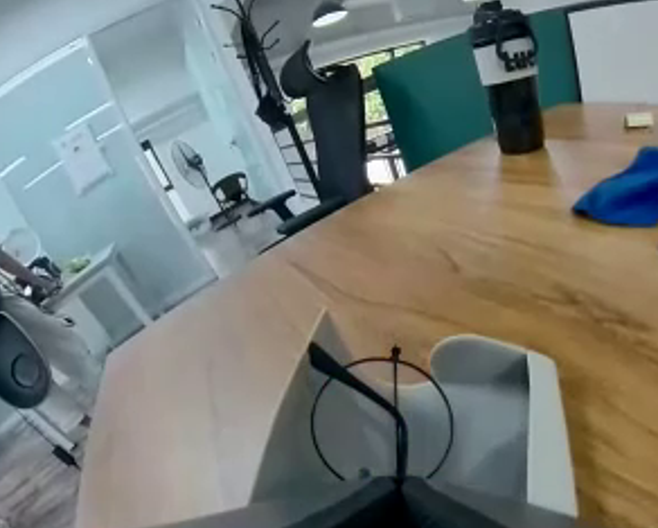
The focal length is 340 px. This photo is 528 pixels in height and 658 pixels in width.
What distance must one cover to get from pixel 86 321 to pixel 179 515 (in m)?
3.215

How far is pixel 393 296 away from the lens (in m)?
0.257

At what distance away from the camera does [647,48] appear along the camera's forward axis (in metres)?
0.424

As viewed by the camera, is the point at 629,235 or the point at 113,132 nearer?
the point at 629,235

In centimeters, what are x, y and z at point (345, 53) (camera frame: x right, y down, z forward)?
(16.7, -342.9, 521.9)

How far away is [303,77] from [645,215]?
121.8cm

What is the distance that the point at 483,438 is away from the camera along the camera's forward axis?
12.8cm

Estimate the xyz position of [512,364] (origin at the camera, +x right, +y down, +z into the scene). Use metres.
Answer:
(0.084, 0.045, 0.136)

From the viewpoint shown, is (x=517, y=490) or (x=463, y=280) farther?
(x=463, y=280)

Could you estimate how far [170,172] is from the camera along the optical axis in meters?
5.081

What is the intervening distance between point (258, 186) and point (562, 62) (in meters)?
3.584

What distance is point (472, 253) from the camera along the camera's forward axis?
0.263 metres

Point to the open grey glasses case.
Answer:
(490,389)

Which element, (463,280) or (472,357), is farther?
(463,280)

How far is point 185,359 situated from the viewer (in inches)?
12.42

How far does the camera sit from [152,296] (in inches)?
115.13

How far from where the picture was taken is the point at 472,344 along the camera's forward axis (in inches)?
5.68

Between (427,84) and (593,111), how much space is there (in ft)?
1.817
